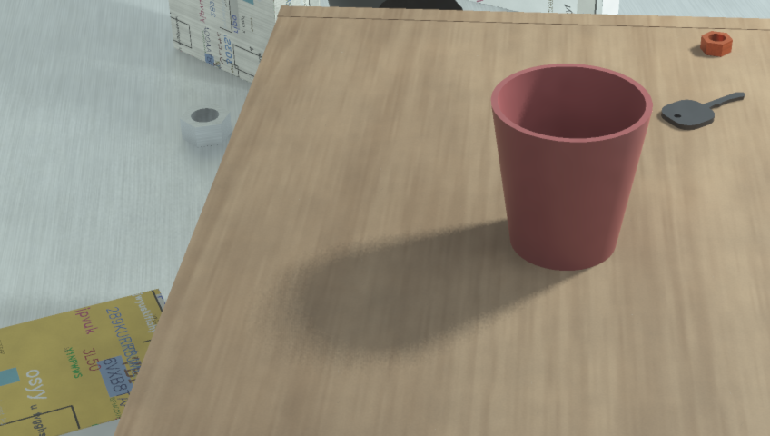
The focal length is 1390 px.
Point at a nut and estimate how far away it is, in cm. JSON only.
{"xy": [715, 44], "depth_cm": 81.6}
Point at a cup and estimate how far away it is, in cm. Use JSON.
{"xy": [567, 175], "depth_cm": 60.7}
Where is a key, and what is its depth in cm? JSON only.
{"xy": [695, 112], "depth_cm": 76.0}
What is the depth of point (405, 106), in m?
0.779
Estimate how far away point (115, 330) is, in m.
0.967
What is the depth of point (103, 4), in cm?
146.4
